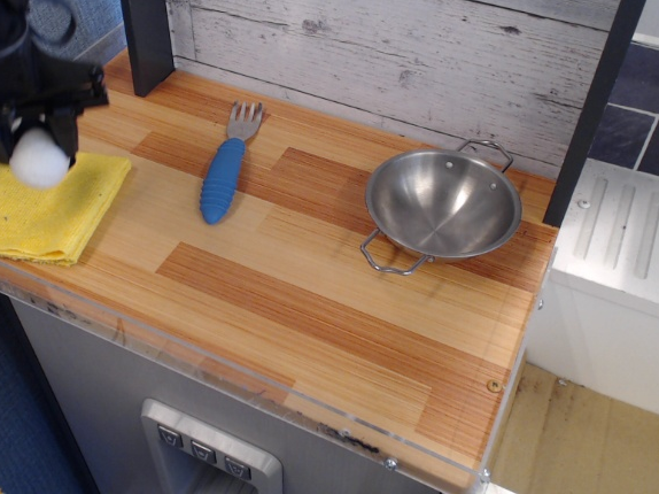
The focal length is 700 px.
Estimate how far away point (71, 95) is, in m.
0.420
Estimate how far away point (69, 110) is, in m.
0.416
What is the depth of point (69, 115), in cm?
41.8
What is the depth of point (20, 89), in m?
0.394
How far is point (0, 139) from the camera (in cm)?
42.7
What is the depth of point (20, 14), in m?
0.370
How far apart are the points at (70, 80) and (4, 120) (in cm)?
5.2
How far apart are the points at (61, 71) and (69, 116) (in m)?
0.027
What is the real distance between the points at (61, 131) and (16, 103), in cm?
3.6
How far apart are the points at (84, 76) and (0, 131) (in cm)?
6.9
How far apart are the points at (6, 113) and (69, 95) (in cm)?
4.0
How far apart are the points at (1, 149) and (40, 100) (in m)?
0.042
